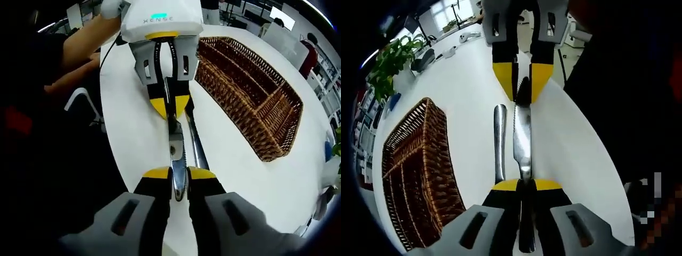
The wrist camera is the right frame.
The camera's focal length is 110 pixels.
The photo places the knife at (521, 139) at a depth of 0.137 m.
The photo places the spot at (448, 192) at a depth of 0.100 m.
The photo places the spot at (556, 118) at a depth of 0.154 m.
